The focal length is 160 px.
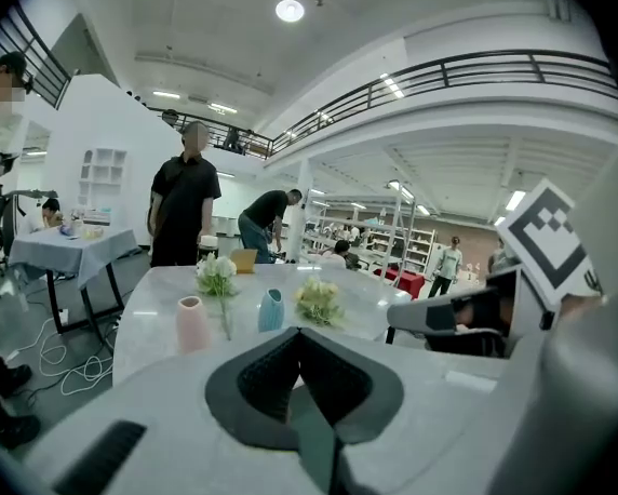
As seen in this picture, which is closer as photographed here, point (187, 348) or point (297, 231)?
point (187, 348)

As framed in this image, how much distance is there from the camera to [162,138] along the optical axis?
2144 mm

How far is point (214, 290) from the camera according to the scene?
1.495ft

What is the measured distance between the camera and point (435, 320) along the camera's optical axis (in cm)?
10.6

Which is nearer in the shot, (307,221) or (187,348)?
(187,348)

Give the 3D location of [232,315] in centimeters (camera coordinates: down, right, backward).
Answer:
(18.6, -20.6, -39.9)

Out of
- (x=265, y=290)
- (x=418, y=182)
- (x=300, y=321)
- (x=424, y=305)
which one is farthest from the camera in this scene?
(x=418, y=182)

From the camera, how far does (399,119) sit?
169.6 cm

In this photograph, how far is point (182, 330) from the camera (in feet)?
0.653

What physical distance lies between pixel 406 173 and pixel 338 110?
2.050m

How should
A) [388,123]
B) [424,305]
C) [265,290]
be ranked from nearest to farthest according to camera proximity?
[424,305] < [265,290] < [388,123]

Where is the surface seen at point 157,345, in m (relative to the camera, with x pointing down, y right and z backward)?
(0.198, -0.299, -0.219)

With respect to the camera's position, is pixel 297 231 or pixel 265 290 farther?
pixel 297 231

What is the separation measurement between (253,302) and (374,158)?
11.796ft

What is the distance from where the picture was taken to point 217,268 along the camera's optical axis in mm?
451

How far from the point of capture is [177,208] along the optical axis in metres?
0.779

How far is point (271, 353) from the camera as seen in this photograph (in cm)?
7.1

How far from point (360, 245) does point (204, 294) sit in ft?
8.984

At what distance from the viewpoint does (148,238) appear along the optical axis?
240.4 cm

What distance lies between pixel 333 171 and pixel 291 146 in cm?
132.4

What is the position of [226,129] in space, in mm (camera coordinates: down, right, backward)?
(-3795, -2575, -4142)

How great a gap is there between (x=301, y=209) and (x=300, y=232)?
20.10 inches

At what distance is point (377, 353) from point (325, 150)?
132.51 inches
